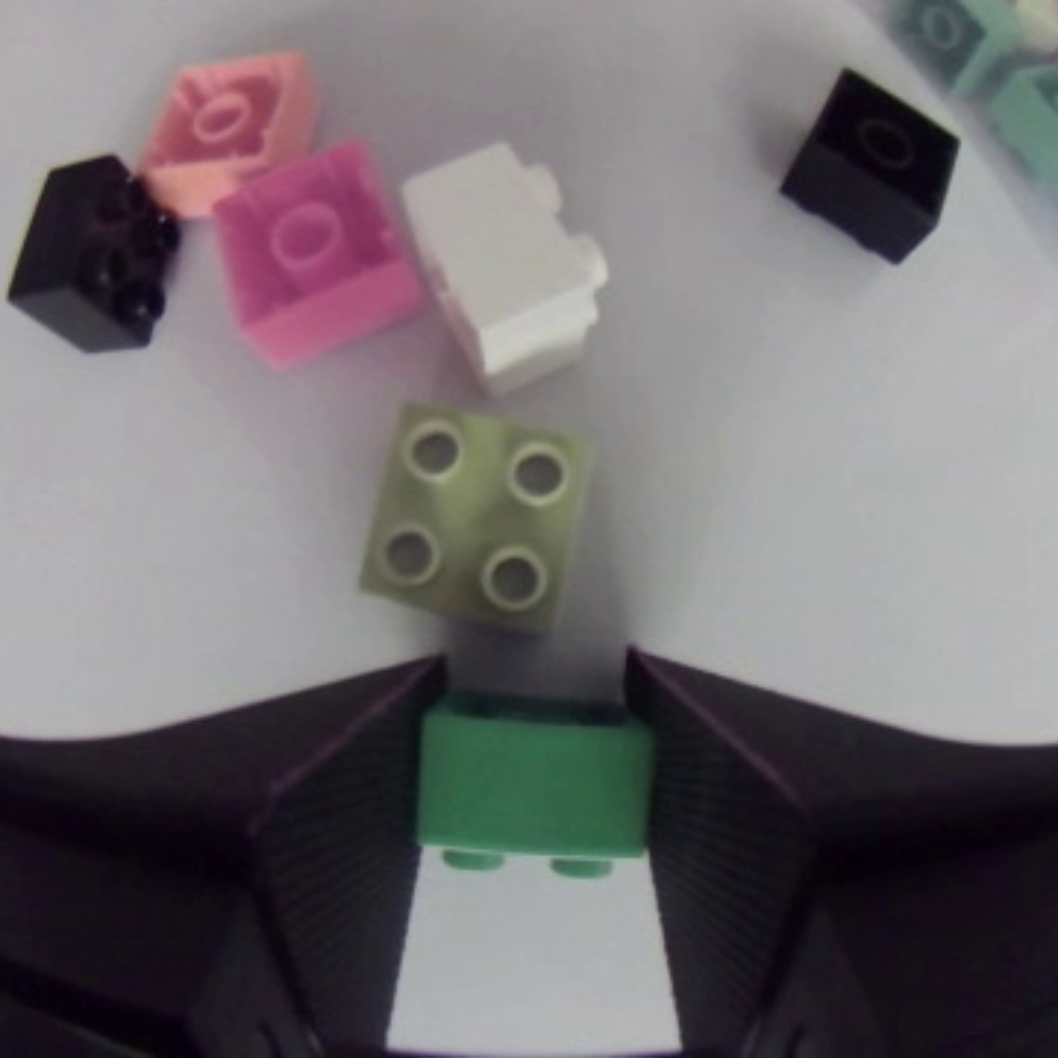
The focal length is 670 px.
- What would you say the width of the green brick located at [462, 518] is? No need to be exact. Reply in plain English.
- A gripper closing on the green brick located at [462, 518] needs an opening of about 3 cm.
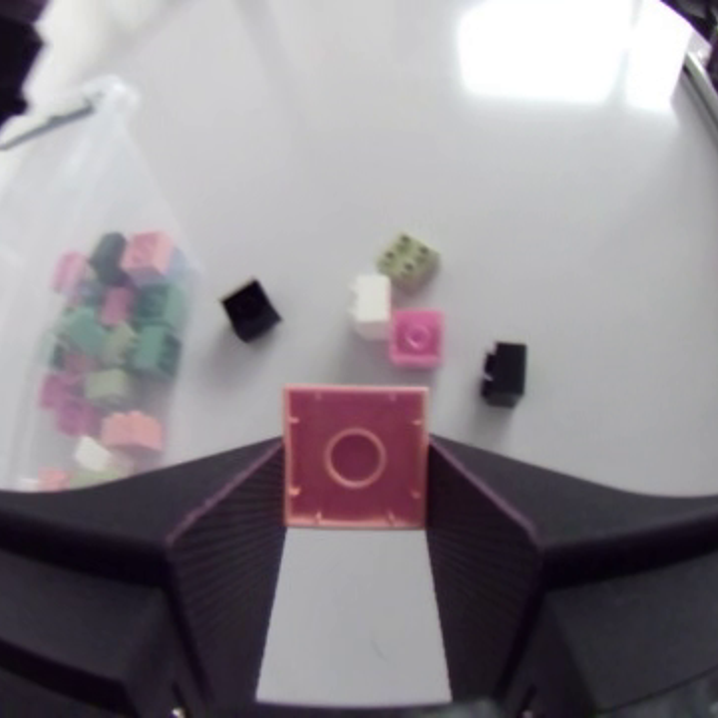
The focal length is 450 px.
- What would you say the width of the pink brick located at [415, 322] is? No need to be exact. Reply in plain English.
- A gripper closing on the pink brick located at [415, 322] needs an opening of about 3 cm.
